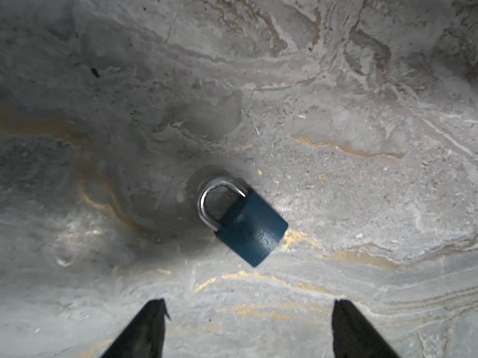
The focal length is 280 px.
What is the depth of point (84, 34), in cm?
10.0
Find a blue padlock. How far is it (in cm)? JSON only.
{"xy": [250, 228], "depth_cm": 12.2}
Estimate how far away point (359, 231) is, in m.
0.155
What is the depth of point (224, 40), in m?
0.115
